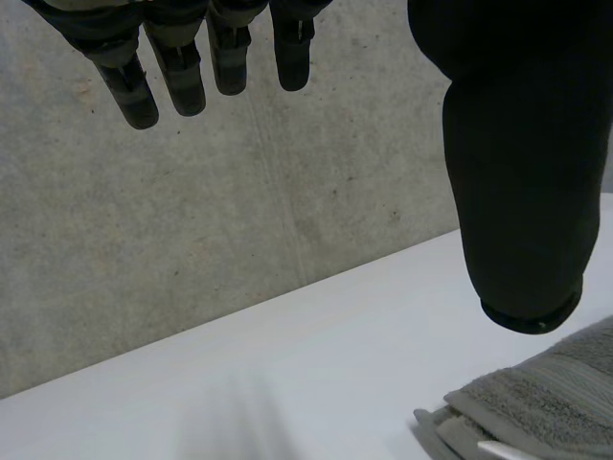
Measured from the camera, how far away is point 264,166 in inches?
25.62

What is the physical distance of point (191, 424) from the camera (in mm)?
426

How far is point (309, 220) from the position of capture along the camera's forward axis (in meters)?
0.692

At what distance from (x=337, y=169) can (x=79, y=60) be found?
438mm

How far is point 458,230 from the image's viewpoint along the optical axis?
0.792 meters

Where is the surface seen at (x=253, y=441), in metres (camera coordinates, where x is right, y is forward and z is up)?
(-0.056, 0.385, -0.215)

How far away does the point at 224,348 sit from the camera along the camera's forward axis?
1.838ft

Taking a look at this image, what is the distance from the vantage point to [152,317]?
0.626 metres

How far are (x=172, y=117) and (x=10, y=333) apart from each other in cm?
41.1

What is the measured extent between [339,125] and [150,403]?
0.531 metres

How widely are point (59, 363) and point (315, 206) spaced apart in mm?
492

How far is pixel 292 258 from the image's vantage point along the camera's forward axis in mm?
691

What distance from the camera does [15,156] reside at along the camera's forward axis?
1.751 feet

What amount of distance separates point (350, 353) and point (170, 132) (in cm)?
43.0

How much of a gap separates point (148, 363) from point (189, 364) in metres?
0.076

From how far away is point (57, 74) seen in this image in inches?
21.09

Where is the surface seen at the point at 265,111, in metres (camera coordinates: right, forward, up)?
(-0.071, 0.638, 0.207)

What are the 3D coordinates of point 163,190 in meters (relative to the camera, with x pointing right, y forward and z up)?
(-0.232, 0.604, 0.069)
